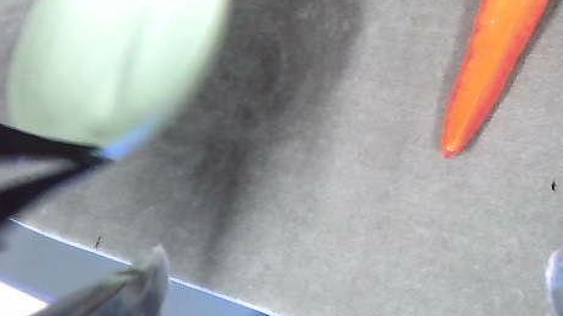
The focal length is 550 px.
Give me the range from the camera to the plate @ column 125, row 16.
15.8 inches

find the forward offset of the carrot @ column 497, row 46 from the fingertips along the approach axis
9.3 inches

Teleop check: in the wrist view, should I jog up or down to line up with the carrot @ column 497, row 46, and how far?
up by 0.5 inches

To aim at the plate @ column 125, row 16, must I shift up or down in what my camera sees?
up

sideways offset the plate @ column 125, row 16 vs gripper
left by 6.7 inches

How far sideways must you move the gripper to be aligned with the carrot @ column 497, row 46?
right by 3.4 inches

